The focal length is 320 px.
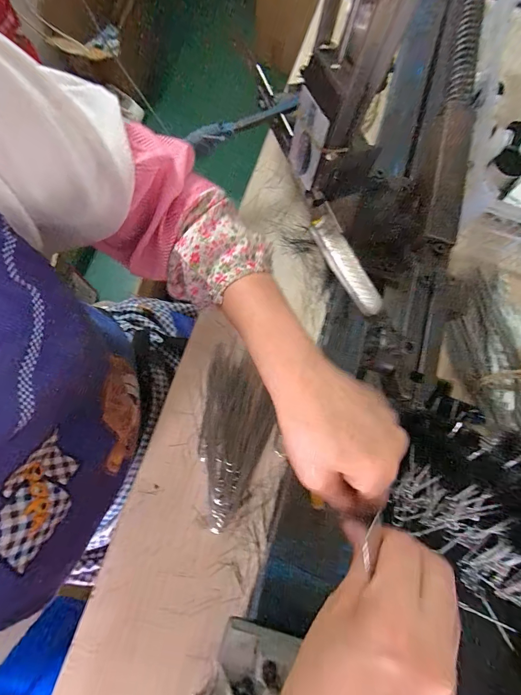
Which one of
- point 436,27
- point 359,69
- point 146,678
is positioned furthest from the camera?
point 436,27

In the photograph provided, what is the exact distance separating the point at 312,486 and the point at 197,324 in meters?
0.259

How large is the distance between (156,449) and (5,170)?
0.981 ft

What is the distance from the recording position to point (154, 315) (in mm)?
468

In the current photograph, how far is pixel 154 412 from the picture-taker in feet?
1.273

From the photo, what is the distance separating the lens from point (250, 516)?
0.370 m

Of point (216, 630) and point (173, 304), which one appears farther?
point (173, 304)

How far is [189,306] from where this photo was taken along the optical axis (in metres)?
0.509

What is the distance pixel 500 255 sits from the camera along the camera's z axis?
0.428 m

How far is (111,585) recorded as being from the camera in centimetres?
35.1

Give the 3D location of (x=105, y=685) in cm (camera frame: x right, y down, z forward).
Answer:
(-15.4, 33.6, 33.1)

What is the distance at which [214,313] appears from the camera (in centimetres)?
41.0

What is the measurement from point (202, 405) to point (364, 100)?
38.0 cm

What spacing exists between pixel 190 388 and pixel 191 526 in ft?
0.499

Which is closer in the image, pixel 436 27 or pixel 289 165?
pixel 289 165

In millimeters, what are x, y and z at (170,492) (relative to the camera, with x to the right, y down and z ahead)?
(-102, 163, 369)

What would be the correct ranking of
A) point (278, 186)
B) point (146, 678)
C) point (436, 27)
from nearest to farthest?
point (146, 678) < point (278, 186) < point (436, 27)

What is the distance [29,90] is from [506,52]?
70.3 cm

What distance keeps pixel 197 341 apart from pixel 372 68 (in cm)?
33.0

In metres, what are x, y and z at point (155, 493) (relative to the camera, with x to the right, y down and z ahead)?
(-0.119, 0.164, 0.368)

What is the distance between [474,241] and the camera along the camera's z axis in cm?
42.9

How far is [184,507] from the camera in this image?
14.44 inches

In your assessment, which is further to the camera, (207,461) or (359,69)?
(207,461)
